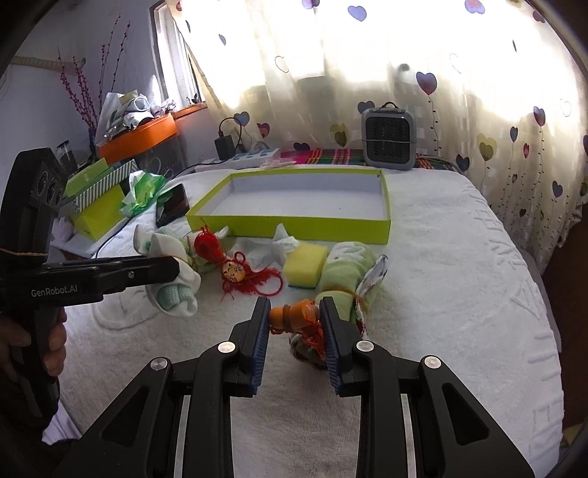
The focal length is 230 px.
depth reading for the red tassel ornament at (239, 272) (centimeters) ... 23
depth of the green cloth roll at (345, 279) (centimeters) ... 17
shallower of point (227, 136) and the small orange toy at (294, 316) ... small orange toy at (294, 316)
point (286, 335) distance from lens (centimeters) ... 18
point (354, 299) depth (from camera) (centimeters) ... 16
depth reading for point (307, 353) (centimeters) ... 15
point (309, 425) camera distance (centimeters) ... 12
